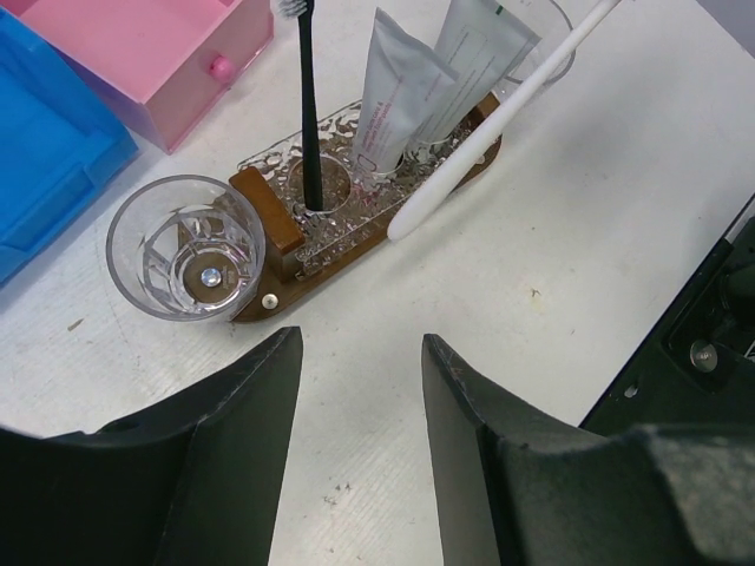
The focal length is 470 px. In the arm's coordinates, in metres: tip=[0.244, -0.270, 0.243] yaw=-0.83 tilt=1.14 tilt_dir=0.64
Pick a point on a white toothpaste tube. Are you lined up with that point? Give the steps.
White toothpaste tube: at (407, 79)
Where the gripper would land if lowered straight down: (312, 379)
Offset right in the image ≈ 0.030 m
Offset up in the image ≈ 0.138 m
Image right, in the arm's axes = (cos(yaw), sin(yaw)) = (cos(-0.83), sin(-0.83)) = (0.675, -0.738)
Image up, in the arm's axes = (-sin(yaw), cos(yaw)) = (0.738, 0.675)
Move = offset right · image right + offset up · image up = 0.030 · (0.675, -0.738) + 0.138 · (0.738, 0.675) = (0.122, 0.071) m
Target = tip + move = (0.244, -0.270) + (0.122, 0.071) = (0.366, -0.199) m
Distance to move = √(0.122² + 0.071²) = 0.141 m
Lined up (within 0.02 m)? 0.141 ≥ 0.02, so no
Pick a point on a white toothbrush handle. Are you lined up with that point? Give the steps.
White toothbrush handle: at (439, 185)
Where the gripper would land if lowered straight down: (312, 379)
Offset right in the image ≈ 0.052 m
Offset up in the image ≈ 0.093 m
Image right, in the arm's axes = (cos(yaw), sin(yaw)) = (cos(-0.83), sin(-0.83)) = (0.675, -0.738)
Image up, in the arm's axes = (-sin(yaw), cos(yaw)) = (0.738, 0.675)
Move = offset right · image right + offset up · image up = 0.052 · (0.675, -0.738) + 0.093 · (0.738, 0.675) = (0.104, 0.024) m
Target = tip + move = (0.244, -0.270) + (0.104, 0.024) = (0.348, -0.246) m
Distance to move = √(0.104² + 0.024²) = 0.107 m
Lined up (within 0.02 m)? 0.107 ≥ 0.02, so no
